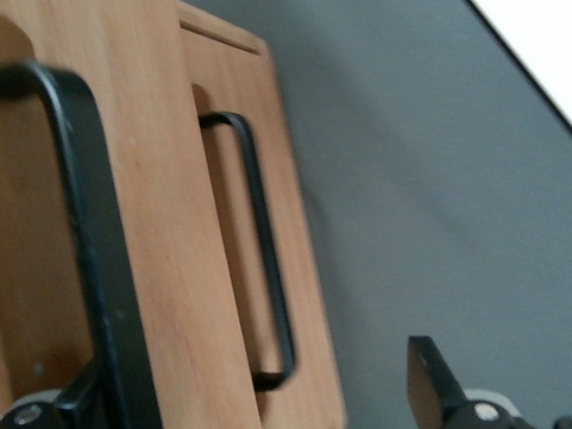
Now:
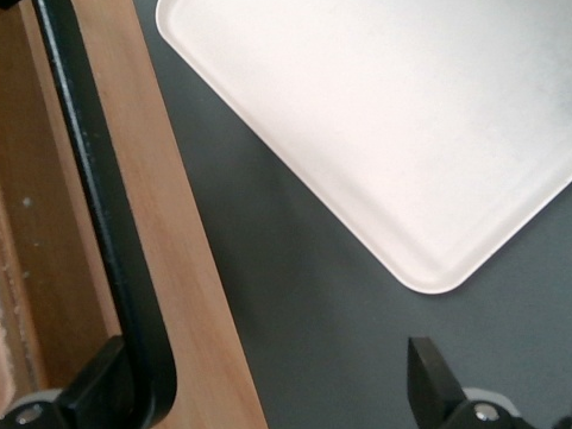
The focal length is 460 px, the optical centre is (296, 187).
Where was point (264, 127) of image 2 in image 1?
[560, 89]
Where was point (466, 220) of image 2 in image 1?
out of view
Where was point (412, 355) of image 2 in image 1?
on the gripper
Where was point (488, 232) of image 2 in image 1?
out of view
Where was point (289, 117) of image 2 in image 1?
out of view
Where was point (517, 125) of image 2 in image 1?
out of view
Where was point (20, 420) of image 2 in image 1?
on the gripper
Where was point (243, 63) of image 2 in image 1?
out of view
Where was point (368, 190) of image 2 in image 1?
out of view
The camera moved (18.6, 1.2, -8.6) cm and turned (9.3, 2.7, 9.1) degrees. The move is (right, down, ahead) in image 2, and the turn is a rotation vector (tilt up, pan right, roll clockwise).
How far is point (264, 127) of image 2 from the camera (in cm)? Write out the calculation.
Match in image 1: (560, 89)
Lens distortion: small
Without the rotation = (560, 89) rotated by (-9.3, -2.7, -9.1) degrees = (513, 130)
Parallax in x = 513 - 264 = 249 px
Pixels from centre = 513 - 296 = 217 px
Depth = (focal length · move right - pixels from centre · move ahead) / parallax = (460 · 18.6 - 217 · (-8.6)) / 249 = (8556 - (-1866.2)) / 249 = 10422.2 / 249 = 41.9 cm
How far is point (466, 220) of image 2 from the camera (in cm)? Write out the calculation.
Match in image 1: out of view, so can't triangulate
Estimated depth ≈ 35.2 cm
